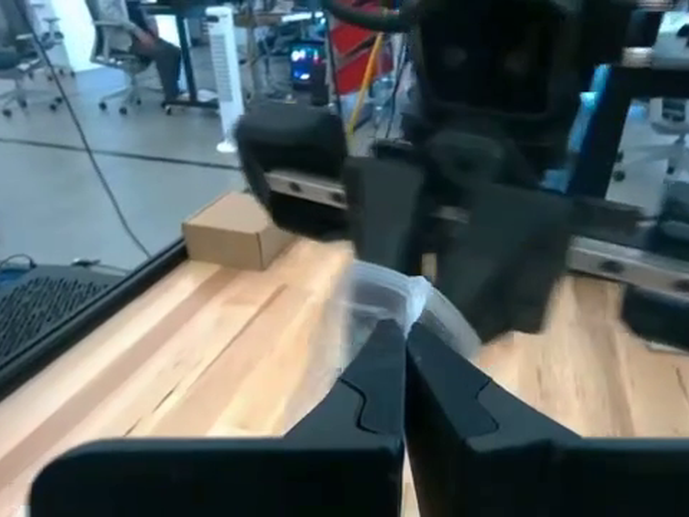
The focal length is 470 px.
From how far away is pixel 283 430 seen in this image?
1.179ft

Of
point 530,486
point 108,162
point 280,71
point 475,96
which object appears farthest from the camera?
point 280,71

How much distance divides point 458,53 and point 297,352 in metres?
0.338

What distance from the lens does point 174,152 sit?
3.459 m

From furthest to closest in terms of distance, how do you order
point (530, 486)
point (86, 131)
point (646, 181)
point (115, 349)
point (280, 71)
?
point (280, 71)
point (86, 131)
point (646, 181)
point (115, 349)
point (530, 486)

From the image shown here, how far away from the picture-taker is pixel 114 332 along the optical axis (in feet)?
1.549

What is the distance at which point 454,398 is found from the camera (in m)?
0.068

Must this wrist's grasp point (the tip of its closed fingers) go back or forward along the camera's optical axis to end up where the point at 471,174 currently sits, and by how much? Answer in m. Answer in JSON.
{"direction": "forward", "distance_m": 0.048}

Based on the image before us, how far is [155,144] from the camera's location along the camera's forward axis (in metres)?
3.646

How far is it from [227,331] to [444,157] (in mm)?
360

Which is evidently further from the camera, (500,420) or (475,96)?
(475,96)

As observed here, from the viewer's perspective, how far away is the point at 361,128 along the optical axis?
361.9cm

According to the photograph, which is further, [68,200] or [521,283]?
[68,200]

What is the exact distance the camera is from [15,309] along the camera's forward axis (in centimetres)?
76.0

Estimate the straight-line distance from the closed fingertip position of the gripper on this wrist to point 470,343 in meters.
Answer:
0.044

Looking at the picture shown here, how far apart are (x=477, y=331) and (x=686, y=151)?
335.2cm

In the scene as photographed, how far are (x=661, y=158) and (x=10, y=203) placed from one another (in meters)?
3.928

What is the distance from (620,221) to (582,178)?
0.837 meters

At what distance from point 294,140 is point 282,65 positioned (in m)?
4.949

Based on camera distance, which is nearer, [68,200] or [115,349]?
[115,349]

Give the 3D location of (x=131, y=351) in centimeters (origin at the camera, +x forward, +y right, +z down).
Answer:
(44.5, -20.3, 8.8)

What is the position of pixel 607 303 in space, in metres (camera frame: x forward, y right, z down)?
(0.491, 0.284, 0.049)

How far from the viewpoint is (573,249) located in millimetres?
148

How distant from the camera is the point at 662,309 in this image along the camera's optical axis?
0.155 m

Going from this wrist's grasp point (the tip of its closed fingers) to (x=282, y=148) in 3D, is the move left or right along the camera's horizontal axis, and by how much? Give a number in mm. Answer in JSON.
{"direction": "left", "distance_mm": 38}

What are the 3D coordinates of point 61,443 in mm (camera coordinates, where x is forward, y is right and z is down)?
(354, -215, 140)

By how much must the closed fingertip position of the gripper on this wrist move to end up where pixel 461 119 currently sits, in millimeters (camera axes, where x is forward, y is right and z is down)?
(53, 28, -69)
